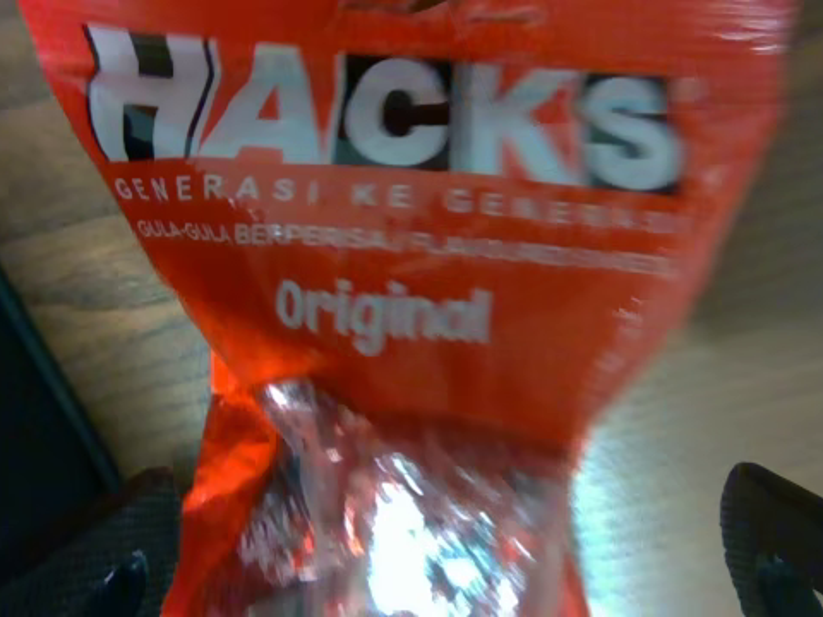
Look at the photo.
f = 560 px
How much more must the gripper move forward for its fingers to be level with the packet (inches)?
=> About 0.3 inches, forward only.
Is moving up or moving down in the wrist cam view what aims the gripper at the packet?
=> Needs to go up.
